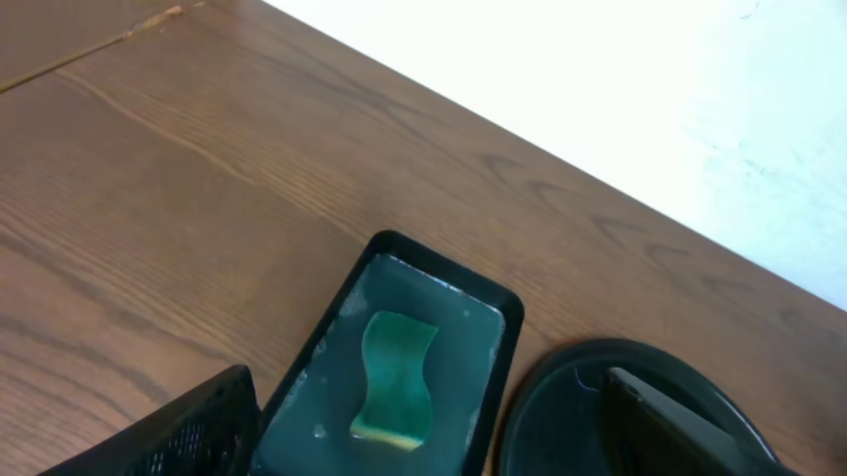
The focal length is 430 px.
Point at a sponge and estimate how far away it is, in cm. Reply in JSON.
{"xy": [392, 422], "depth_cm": 37.6}
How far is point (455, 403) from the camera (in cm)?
42.7
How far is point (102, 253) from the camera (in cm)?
41.3
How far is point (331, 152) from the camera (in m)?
0.582
